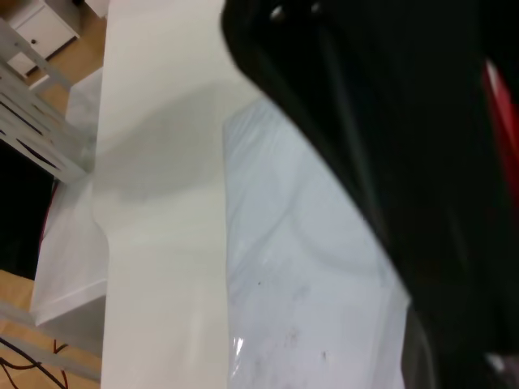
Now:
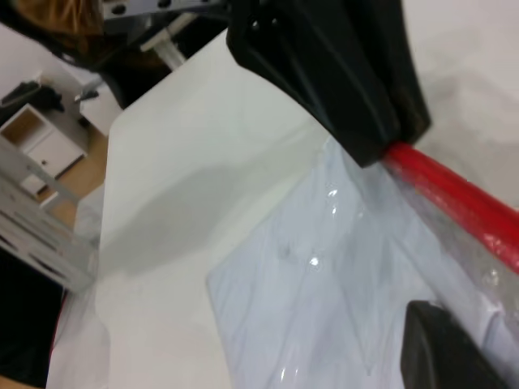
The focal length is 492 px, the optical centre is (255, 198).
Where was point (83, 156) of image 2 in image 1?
[75, 38]
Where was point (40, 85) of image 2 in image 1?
out of view
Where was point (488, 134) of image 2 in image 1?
out of view
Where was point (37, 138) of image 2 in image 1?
[27, 13]
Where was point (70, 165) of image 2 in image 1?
[61, 47]
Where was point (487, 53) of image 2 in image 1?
out of view
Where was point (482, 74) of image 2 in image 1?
out of view
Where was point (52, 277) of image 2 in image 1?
[42, 166]
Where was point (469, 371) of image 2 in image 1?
on the gripper
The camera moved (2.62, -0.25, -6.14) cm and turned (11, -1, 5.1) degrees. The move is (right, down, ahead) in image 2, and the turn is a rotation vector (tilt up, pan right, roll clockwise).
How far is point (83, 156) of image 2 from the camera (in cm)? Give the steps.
Same point in image 1: (75, 38)
Lens distortion: small
Corrected for the turn = (75, 38) rotated by (-11, 1, -5.1) degrees = (83, 153)
Disparity in y = 153 - 156 = -3 px, too small to triangulate
Depth ≈ 273.4 cm
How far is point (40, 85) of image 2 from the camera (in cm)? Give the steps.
Same point in image 1: out of view, so can't triangulate
Depth ≈ 261.2 cm
